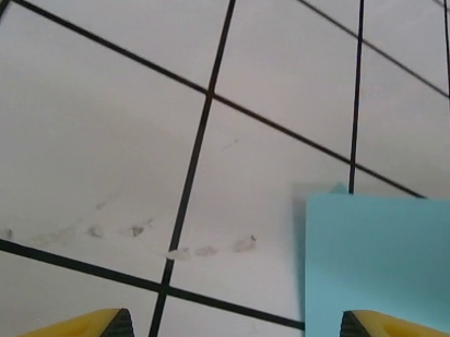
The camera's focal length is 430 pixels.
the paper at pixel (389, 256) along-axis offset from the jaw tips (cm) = 11.2
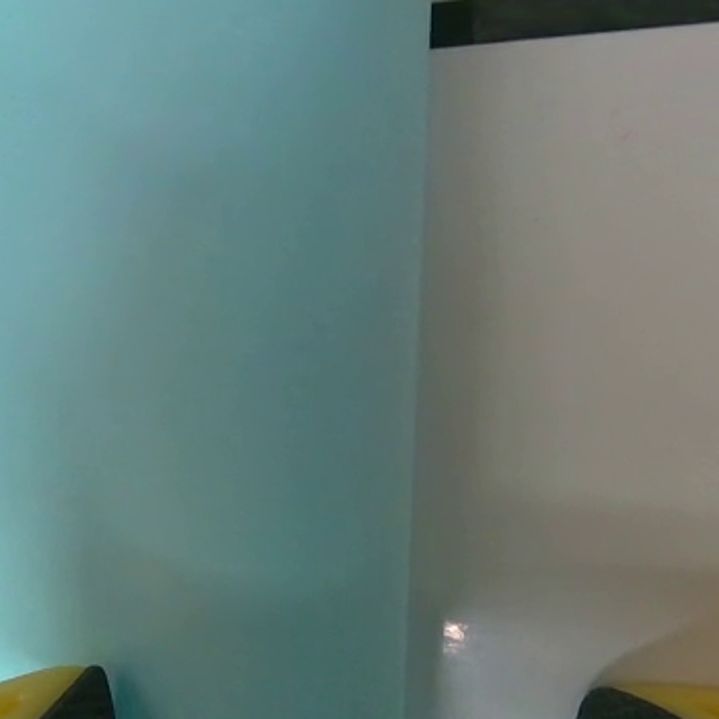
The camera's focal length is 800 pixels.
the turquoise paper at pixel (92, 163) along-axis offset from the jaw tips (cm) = 1.1
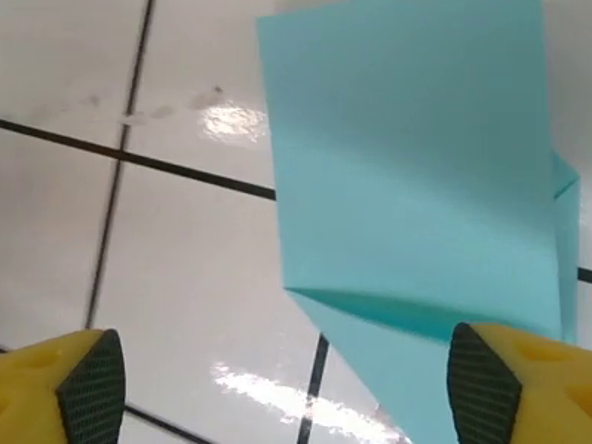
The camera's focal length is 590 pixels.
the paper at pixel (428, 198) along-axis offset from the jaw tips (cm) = 8.7
